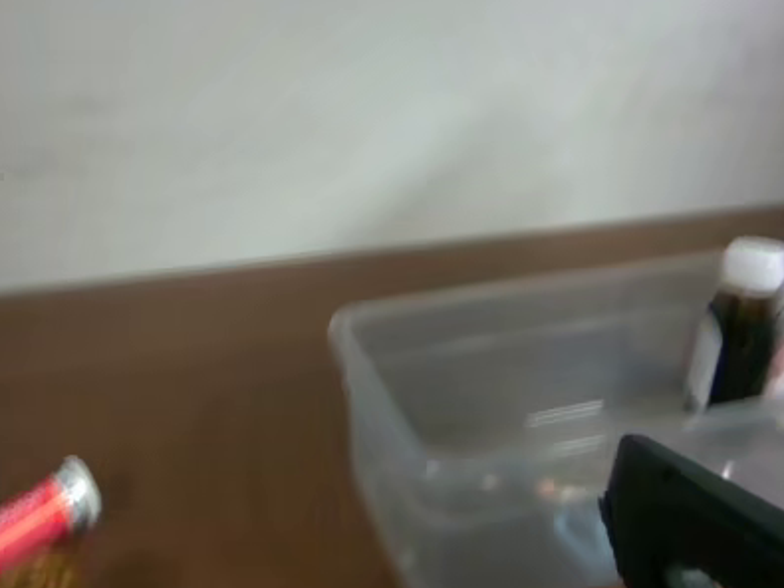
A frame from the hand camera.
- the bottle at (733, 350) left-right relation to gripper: Right.
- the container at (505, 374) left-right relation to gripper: Right.
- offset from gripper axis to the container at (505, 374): Right 0.121 meters and down 0.166 meters.
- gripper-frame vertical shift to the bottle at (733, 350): Down 0.145 meters.
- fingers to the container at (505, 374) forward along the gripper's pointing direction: 0.241 meters.
